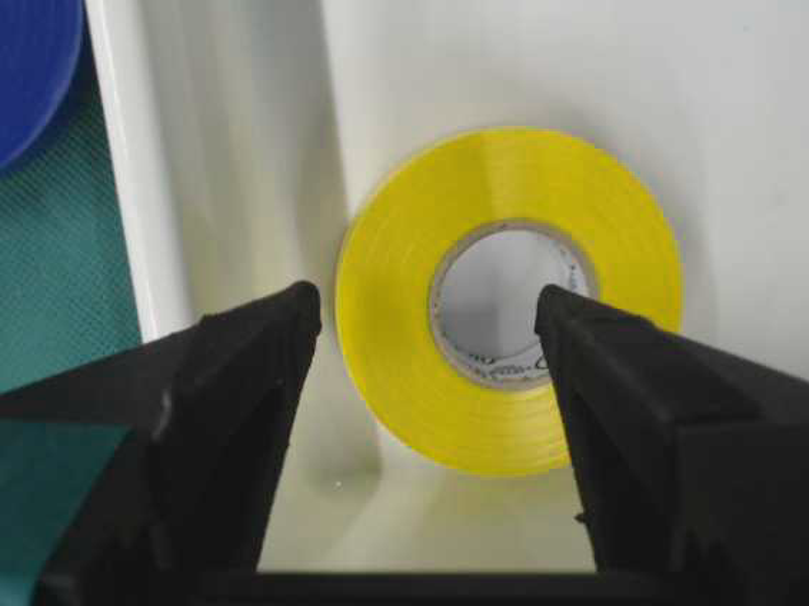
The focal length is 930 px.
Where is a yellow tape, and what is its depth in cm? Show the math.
Pixel: (508, 177)
Edge pixels: (386, 428), (613, 157)
Size in the image = √((613 - 386)² + (428 - 157)²) = 354 px
Real size ≈ 7.4 cm
Depth = focal length × real size / size in the image = 930 × 7.4 / 354 = 19.4 cm
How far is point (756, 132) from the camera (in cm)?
21.8
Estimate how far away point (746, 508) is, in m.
0.079
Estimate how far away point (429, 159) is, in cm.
18.9
